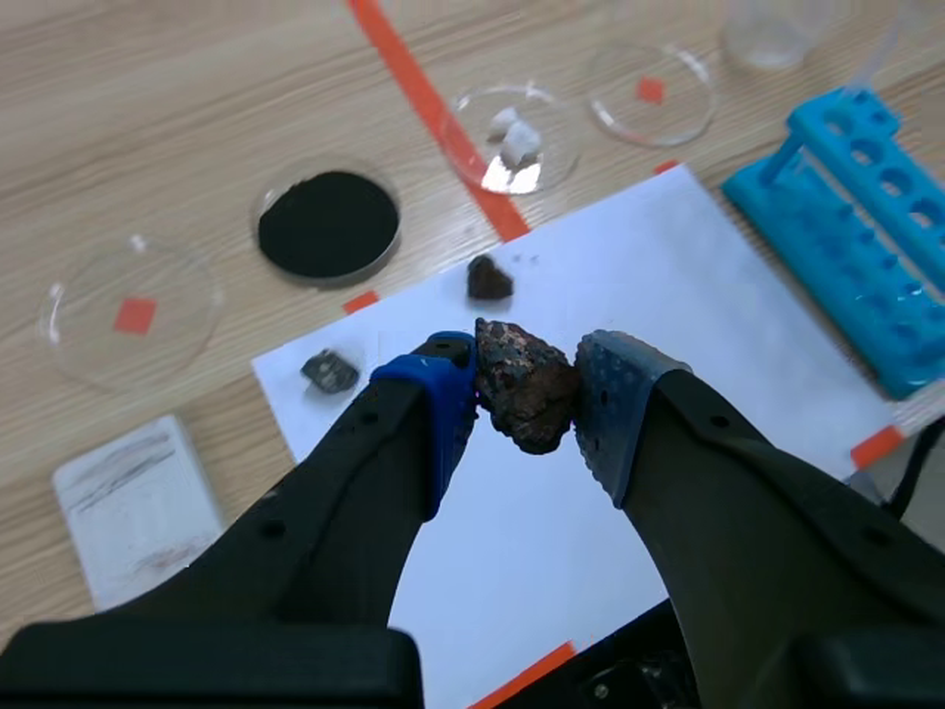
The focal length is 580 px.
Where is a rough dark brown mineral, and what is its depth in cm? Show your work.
Position in the image: (526, 380)
Edge pixels: (477, 386), (578, 386)
Size in pixels = 578 − 477 = 101 px
Actual size ≈ 2.4 cm
Depth = focal length × actual size / size in pixels = 580 × 2.4 / 101 = 13.8 cm
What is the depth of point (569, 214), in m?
0.36
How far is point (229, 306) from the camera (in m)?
0.33
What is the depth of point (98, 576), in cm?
25.8
